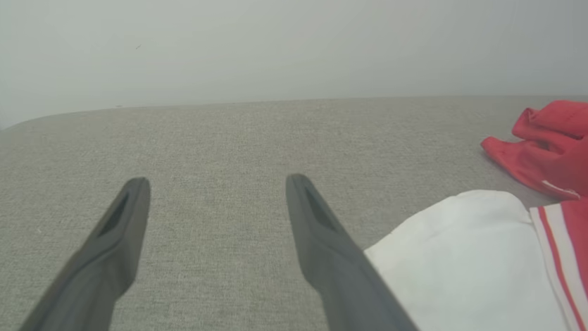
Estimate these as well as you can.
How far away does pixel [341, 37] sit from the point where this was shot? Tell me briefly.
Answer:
It's 59.9 cm away.
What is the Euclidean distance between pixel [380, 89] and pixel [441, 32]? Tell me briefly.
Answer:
Roughly 12.9 cm in a straight line.
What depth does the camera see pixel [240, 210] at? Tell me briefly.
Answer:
26.6 cm, roughly.
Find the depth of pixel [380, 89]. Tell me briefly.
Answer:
Its depth is about 65.5 cm.
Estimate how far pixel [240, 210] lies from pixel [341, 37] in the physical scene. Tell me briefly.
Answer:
I get 43.3 cm.
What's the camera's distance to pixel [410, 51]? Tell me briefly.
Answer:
The depth is 62.3 cm.
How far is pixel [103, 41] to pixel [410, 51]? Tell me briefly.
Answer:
They're about 53.3 cm apart.
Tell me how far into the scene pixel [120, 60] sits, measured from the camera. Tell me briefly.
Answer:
Depth: 57.8 cm.
